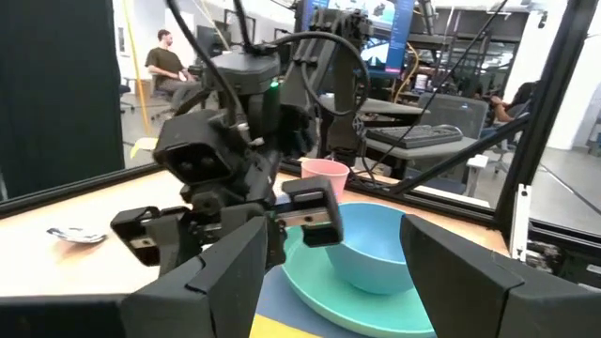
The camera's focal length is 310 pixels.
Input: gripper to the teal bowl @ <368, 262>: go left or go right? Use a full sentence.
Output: Relative to the gripper, the teal bowl @ <368, 262> is on the right.
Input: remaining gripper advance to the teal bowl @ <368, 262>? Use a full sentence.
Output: Depth-wise, along the approach, the teal bowl @ <368, 262> lies in front of the fingers by 0.177m.
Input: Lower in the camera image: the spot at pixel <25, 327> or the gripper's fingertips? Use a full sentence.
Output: The spot at pixel <25, 327> is lower in the camera image.
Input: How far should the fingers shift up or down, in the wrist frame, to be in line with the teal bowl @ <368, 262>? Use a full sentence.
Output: For the arm to point straight at the teal bowl @ <368, 262>, its up/down shift in the gripper's own frame is 0.146m down.
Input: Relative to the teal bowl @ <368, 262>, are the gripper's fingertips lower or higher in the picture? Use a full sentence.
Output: In the picture, the gripper's fingertips appear higher than the teal bowl @ <368, 262>.
